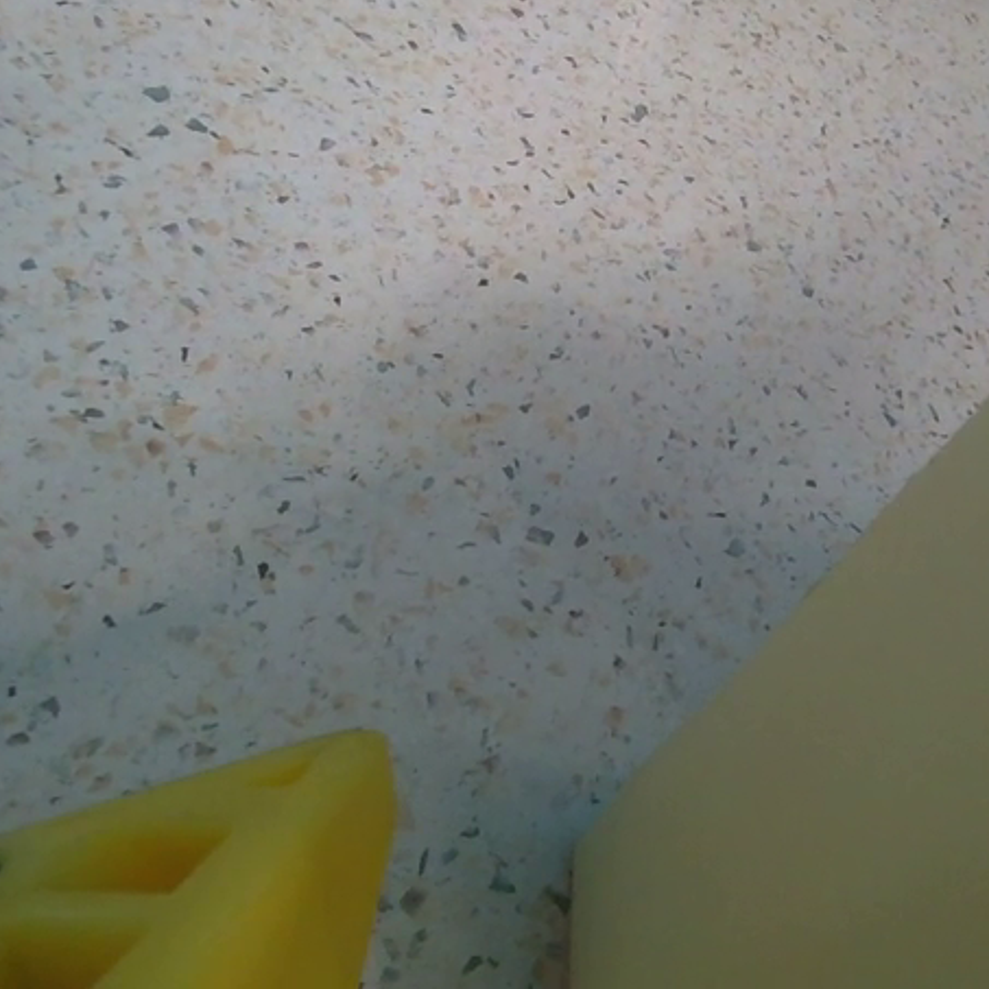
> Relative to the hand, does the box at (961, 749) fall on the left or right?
right
